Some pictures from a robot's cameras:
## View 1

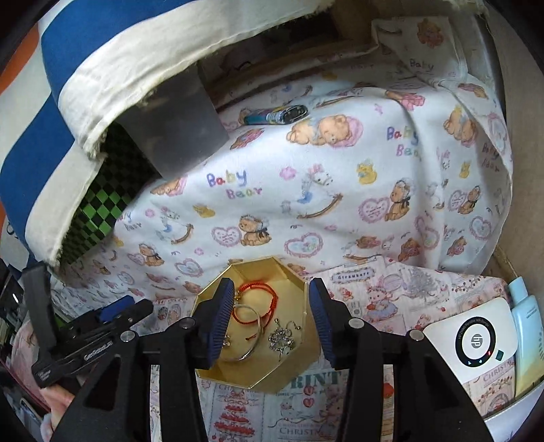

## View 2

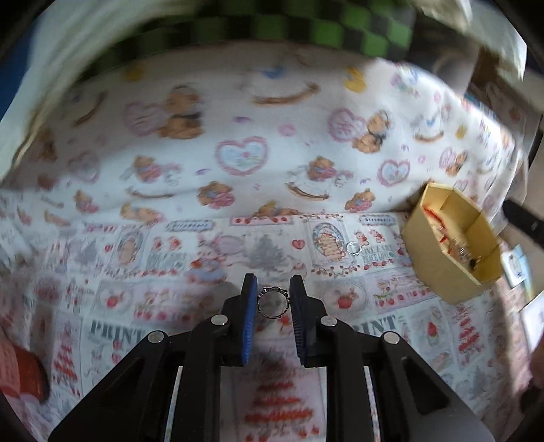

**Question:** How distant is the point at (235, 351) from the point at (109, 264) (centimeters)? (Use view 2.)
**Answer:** 15.2 cm

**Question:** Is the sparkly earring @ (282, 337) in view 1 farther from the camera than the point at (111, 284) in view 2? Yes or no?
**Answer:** yes

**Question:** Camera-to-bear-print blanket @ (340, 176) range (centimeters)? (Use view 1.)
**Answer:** 13.7 cm

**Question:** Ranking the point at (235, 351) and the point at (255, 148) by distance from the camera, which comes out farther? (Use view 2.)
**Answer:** the point at (255, 148)

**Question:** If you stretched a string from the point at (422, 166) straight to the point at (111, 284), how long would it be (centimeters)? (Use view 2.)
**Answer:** 29.9 cm

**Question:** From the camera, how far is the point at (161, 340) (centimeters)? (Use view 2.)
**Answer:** 5.8 cm

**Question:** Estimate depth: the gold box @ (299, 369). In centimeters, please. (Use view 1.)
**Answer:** 13.3 cm

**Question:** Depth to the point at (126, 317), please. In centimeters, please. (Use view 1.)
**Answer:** 16.3 cm

